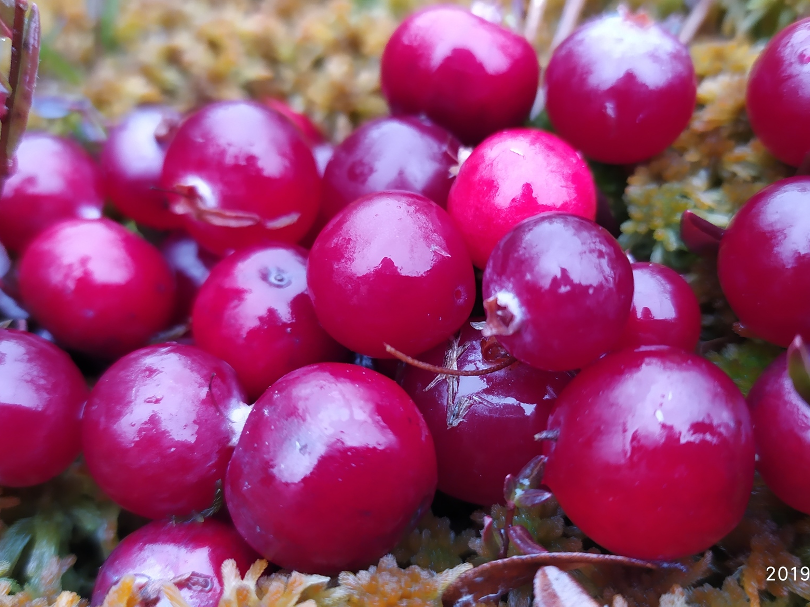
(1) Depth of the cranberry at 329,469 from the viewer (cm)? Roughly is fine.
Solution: 6 cm
